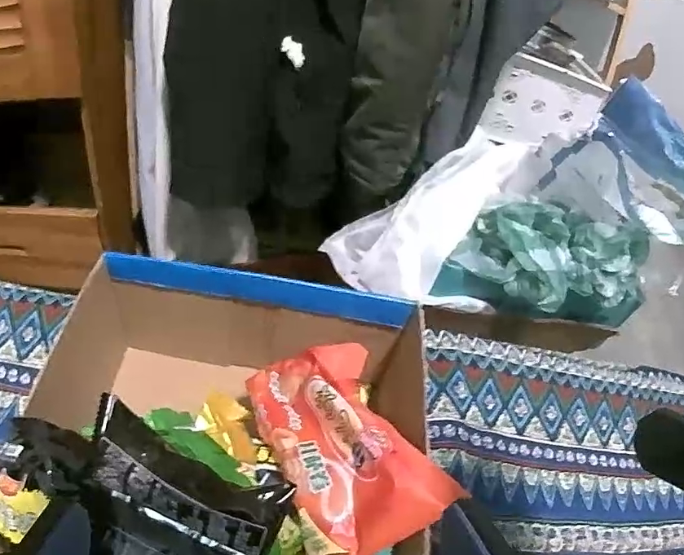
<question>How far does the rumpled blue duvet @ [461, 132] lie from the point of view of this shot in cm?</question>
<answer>No rumpled blue duvet in view.</answer>
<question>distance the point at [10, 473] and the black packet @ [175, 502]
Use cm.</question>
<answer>8.0 cm.</answer>
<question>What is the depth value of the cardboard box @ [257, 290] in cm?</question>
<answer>33.4 cm.</answer>
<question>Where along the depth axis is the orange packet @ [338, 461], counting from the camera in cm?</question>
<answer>26.1 cm.</answer>
